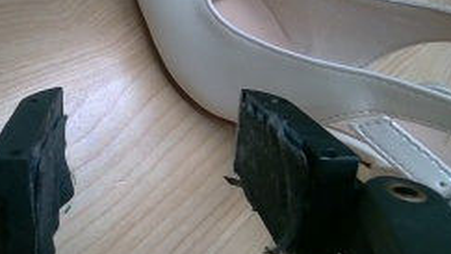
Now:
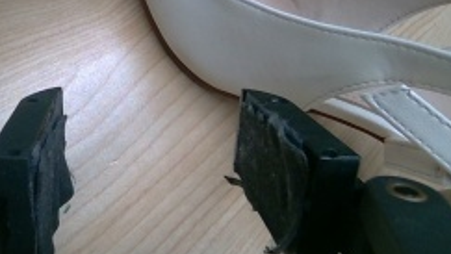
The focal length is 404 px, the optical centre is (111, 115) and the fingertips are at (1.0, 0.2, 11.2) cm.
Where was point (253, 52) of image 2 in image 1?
[249, 83]
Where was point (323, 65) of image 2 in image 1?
[314, 96]
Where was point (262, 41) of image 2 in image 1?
[258, 73]
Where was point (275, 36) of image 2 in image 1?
[269, 68]
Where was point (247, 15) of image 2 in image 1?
[244, 48]
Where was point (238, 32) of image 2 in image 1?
[236, 63]
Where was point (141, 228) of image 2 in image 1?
[145, 246]
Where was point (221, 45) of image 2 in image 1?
[220, 75]
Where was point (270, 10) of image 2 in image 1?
[265, 44]
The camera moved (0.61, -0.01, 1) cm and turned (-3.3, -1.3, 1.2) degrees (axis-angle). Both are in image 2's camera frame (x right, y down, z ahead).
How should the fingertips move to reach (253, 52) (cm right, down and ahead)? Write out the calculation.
In image 1: (249, 83)
Lens distortion: small
Corrected for the turn = (249, 83) rotated by (3.3, 1.3, -1.2) degrees = (259, 56)
Shift in x = 259 - 253 = 6 px, too small to triangulate
Depth by eye ≈ 14.0 cm
Right of the camera = (x - centre x) * depth / focal length = (253 - 111) * 14.0 / 404 = 4.9 cm
Down from the camera = (y - centre y) * depth / focal length = (52 - 115) * 14.0 / 404 = -2.2 cm
Offset = (right, down, depth) - fingertips = (4.9, -2.2, 14.0) - (1.0, 0.2, 11.2) = (3.9, -2.4, 2.8) cm
Between the fingers? no
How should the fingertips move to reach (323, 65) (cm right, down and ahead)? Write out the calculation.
In image 1: (314, 96)
Lens distortion: small
Corrected for the turn = (314, 96) rotated by (3.3, 1.3, -1.2) degrees = (326, 68)
Shift in x = 326 - 323 = 3 px, too small to triangulate
Depth by eye ≈ 12.5 cm
Right of the camera = (x - centre x) * depth / focal length = (323 - 111) * 12.5 / 404 = 6.6 cm
Down from the camera = (y - centre y) * depth / focal length = (65 - 115) * 12.5 / 404 = -1.5 cm
Offset = (right, down, depth) - fingertips = (6.6, -1.5, 12.5) - (1.0, 0.2, 11.2) = (5.6, -1.7, 1.3) cm
Between the fingers? no
